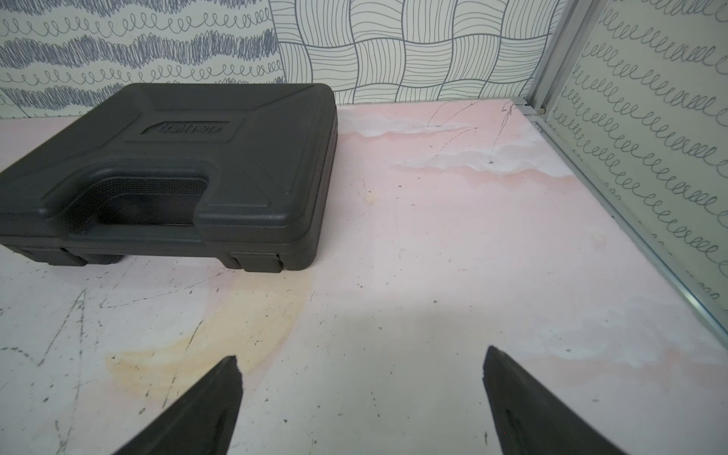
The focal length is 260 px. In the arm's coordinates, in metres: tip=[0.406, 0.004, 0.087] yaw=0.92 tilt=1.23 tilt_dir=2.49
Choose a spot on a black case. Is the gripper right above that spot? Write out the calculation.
Black case: pixel (169, 169)
Where the gripper would land: (362, 412)
Error right in the image ≈ -0.141 m
Error up in the image ≈ 0.126 m
Image right, in the arm's axes = (cos(yaw), sin(yaw)) = (cos(0.92), sin(0.92)) = (0.606, 0.796)
Image up, in the arm's axes = (-sin(yaw), cos(yaw)) = (-0.796, 0.606)
Move = error right * image right + error up * image up = -0.141 * (0.606, 0.796) + 0.126 * (-0.796, 0.606) = (-0.186, -0.036) m
New position = tip + move = (0.406, 0.004) + (-0.186, -0.036) = (0.220, -0.032) m
Distance to move = sqrt((-0.186)^2 + (-0.036)^2) = 0.189 m
Lined up (within 0.02 m)? 0.189 >= 0.02, so no
